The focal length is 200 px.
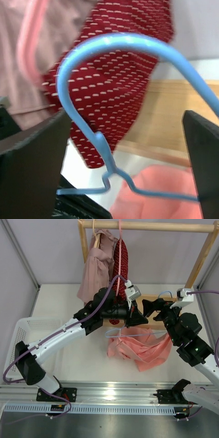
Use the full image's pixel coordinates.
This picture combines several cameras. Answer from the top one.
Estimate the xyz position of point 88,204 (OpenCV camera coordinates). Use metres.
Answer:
(-0.017, 0.074, 0.161)

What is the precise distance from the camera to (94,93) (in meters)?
0.293

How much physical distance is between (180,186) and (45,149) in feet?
1.300

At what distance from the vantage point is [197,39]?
57.7 centimetres

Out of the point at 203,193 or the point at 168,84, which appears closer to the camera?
the point at 203,193

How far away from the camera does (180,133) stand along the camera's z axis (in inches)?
22.40

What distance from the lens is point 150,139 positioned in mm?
597

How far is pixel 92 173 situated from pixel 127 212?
0.684ft

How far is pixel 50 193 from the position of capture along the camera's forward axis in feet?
0.400

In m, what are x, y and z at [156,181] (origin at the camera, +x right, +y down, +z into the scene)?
(0.104, 0.161, 0.448)

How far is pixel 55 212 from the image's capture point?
0.148 meters

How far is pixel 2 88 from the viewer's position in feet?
0.982

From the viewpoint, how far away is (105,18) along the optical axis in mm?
327

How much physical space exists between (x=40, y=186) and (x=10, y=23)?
0.899 ft

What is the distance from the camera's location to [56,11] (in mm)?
324

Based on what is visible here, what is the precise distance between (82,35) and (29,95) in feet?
0.393

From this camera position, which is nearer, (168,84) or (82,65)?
(82,65)

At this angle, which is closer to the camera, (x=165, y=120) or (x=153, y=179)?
(x=153, y=179)

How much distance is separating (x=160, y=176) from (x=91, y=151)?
203 mm

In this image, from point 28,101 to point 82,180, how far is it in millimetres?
376

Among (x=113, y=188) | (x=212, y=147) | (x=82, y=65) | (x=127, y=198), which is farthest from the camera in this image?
(x=113, y=188)

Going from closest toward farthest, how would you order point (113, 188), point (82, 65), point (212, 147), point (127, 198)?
point (212, 147), point (82, 65), point (127, 198), point (113, 188)

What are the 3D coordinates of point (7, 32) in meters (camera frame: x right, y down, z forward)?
(-0.148, -0.112, 0.299)
